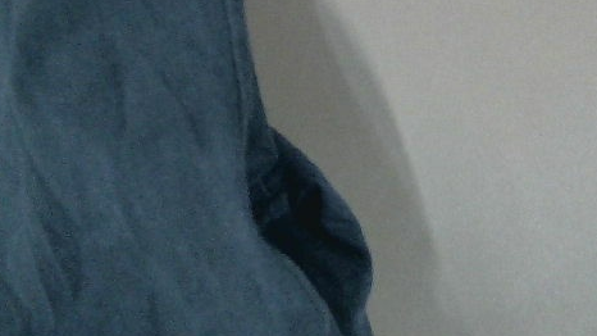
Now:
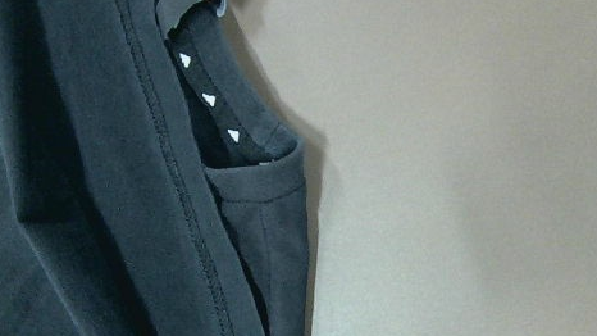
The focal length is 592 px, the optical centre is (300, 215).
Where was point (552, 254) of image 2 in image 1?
out of view
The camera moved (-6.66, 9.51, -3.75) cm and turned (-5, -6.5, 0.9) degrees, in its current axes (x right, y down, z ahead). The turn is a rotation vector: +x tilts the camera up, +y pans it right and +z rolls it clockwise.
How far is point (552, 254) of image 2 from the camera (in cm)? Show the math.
Same point in image 1: out of view, so can't triangulate
Depth by eye ≈ 22.8 cm
